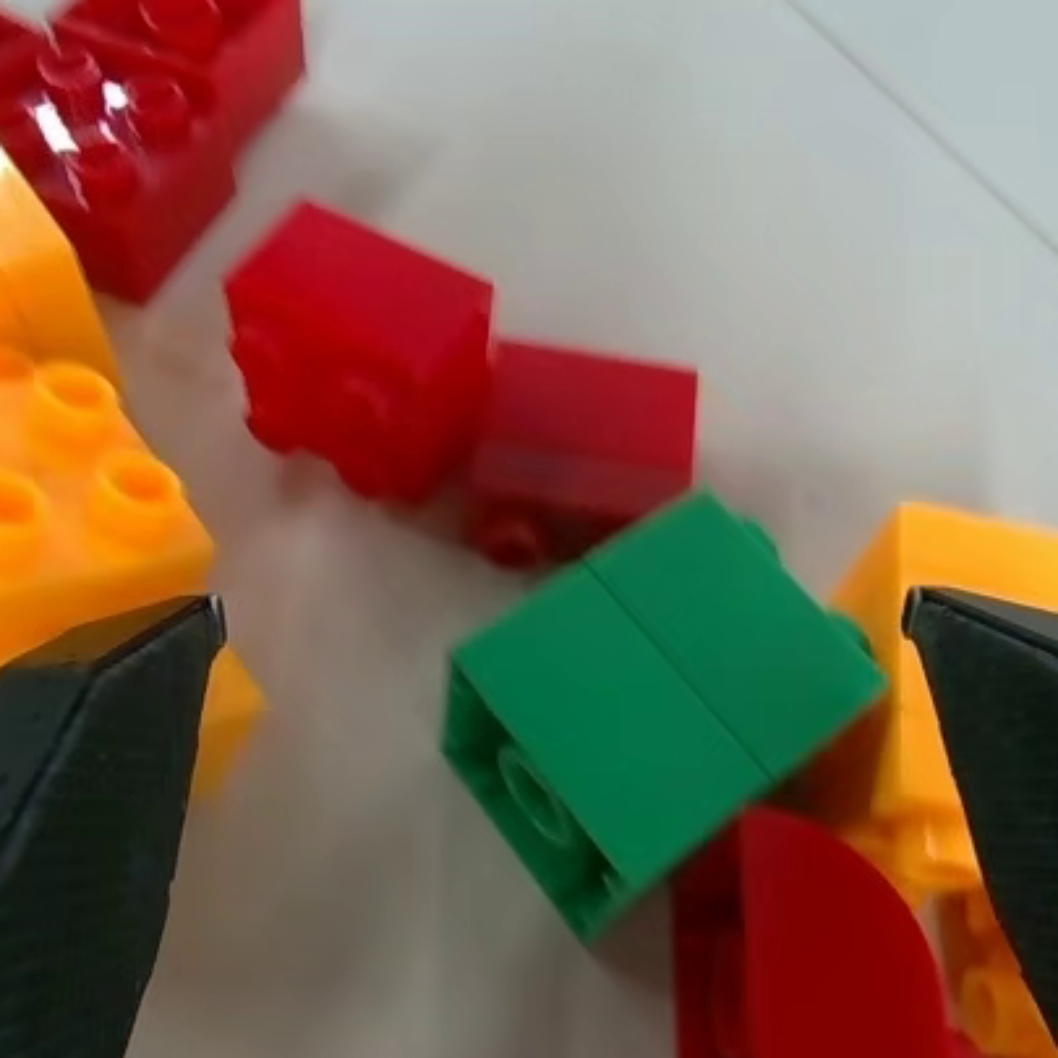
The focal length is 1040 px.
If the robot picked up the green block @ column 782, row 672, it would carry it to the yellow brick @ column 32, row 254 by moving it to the left in the frame.
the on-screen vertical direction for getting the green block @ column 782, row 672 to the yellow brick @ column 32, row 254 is up
